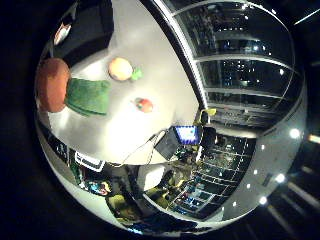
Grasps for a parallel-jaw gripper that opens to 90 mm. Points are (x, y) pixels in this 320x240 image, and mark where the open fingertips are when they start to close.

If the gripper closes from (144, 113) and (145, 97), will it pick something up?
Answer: Yes

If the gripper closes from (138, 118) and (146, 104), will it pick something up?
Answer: No

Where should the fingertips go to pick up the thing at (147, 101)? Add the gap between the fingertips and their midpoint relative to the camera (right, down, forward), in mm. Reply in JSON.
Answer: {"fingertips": [[143, 113], [147, 98]], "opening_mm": 90, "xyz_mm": [-132, 30, 399]}

